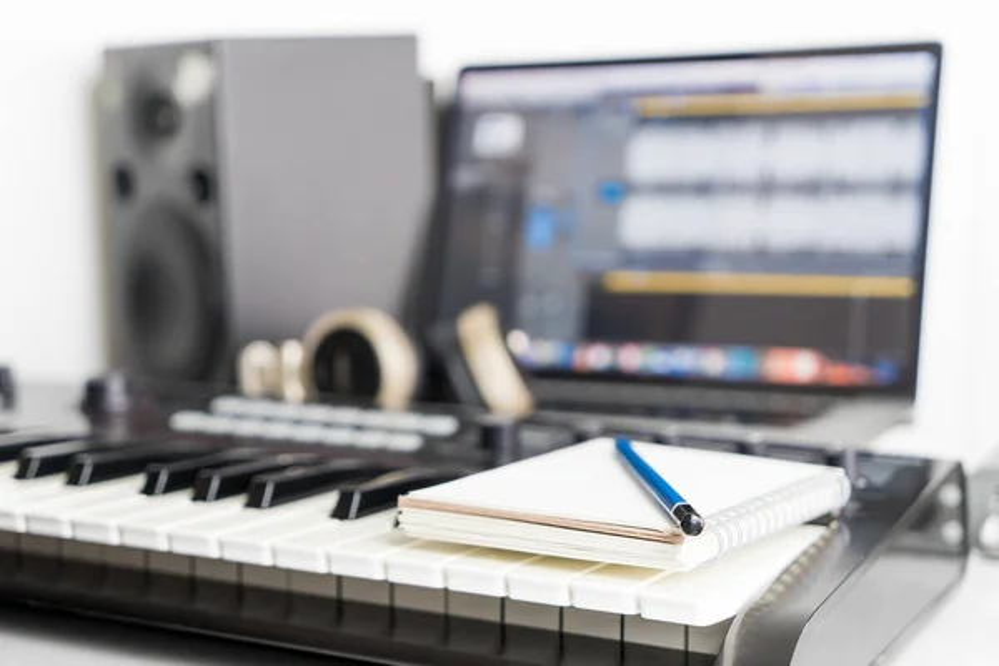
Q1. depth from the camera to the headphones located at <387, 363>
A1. Depth: 107.3 centimetres.

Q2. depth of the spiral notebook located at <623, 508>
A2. Depth: 73.0 centimetres.

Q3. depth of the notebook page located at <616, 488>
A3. Depth: 76.2 centimetres.

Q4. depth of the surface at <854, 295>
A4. Depth: 109.3 centimetres.

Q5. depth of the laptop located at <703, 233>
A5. Depth: 113.7 centimetres.

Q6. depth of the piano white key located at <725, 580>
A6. Depth: 71.0 centimetres.

